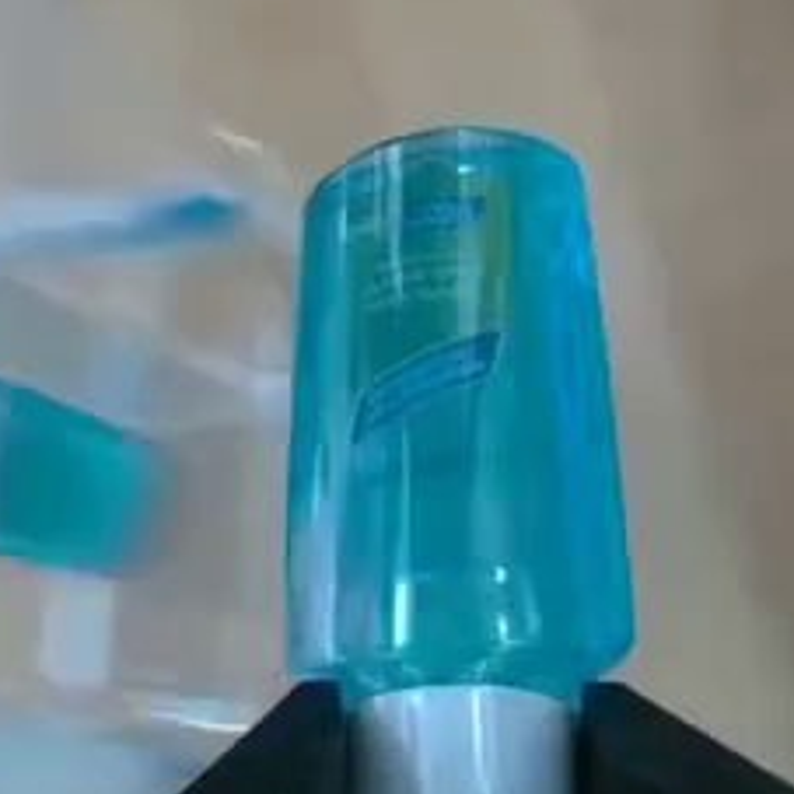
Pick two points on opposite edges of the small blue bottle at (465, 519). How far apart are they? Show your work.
Real size ≈ 3.1 cm
Opposite edges: (290, 523), (619, 517)
Apparent size = √((619 - 290)² + (523 - 517)²) = 329 px
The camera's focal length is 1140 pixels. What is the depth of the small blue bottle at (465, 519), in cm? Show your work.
Depth = focal length · real size / apparent size = 1140 · 3.1 / 329 = 10.7 cm
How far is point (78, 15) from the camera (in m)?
0.325
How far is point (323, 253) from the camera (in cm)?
11.7
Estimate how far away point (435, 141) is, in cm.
11.5
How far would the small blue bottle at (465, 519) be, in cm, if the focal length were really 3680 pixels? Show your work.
Depth = focal length · real size / apparent size = 3680 · 3.1 / 329 = 34.7 cm
